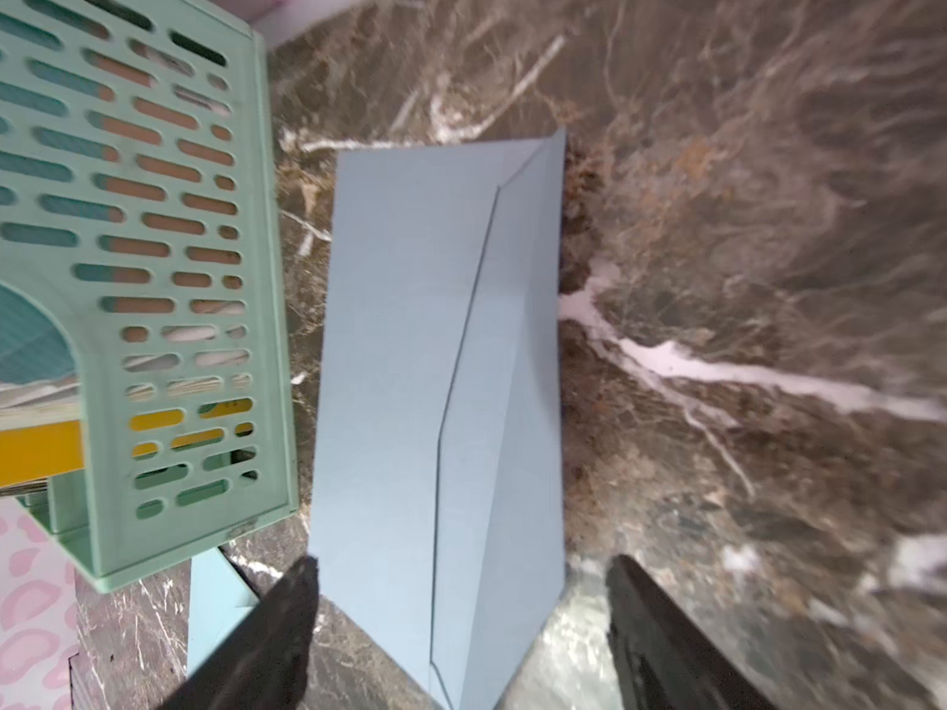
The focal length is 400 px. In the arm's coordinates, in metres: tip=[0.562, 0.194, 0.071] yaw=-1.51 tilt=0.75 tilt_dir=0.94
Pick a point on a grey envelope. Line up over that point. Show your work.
Grey envelope: pixel (435, 535)
Spot straight below the gripper: (558, 505)
Error right in the picture ≈ -0.056 m
Error up in the picture ≈ -0.025 m
Picture right, in the arm's axes = (cos(yaw), sin(yaw)) = (cos(-1.51), sin(-1.51)) = (0.061, -0.998)
Picture up, in the arm's axes = (-sin(yaw), cos(yaw)) = (0.998, 0.061)
Move = error right × picture right + error up × picture up = -0.056 × (0.061, -0.998) + (-0.025) × (0.998, 0.061) = (-0.028, 0.054) m
New position = tip + move = (0.562, 0.194) + (-0.028, 0.054) = (0.534, 0.248) m
Distance to move = √((-0.028)² + 0.054²) = 0.061 m
Lined up already (within 0.02 m)? 0.061 ≥ 0.02, so no
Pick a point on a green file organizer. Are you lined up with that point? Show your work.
Green file organizer: pixel (82, 139)
Spot straight below the gripper: (558, 505)
Error right in the picture ≈ -0.169 m
Error up in the picture ≈ 0.131 m
Picture right, in the arm's axes = (cos(yaw), sin(yaw)) = (cos(-1.51), sin(-1.51)) = (0.061, -0.998)
Picture up, in the arm's axes = (-sin(yaw), cos(yaw)) = (0.998, 0.061)
Move = error right × picture right + error up × picture up = -0.169 × (0.061, -0.998) + 0.131 × (0.998, 0.061) = (0.120, 0.177) m
New position = tip + move = (0.562, 0.194) + (0.120, 0.177) = (0.682, 0.371) m
Distance to move = √(0.120² + 0.177²) = 0.214 m
Lined up (within 0.02 m)? 0.214 ≥ 0.02, so no
